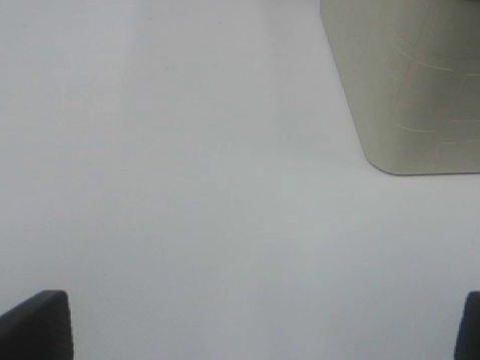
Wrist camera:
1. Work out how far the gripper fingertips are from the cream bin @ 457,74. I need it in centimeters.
31 cm.
